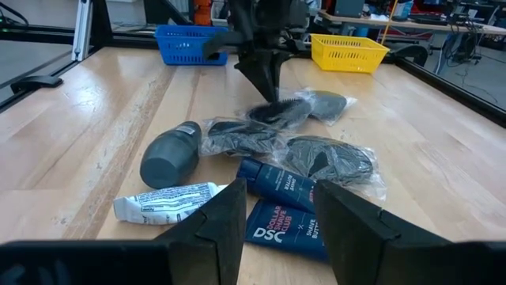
[request] From the camera's view, to reach the dark blue sachets, which way must the white tube travel horizontally?
[reply] right
[request] Based on this camera view, which vertical direction (up or down) moves the gripper away from the dark blue sachets?
[reply] up
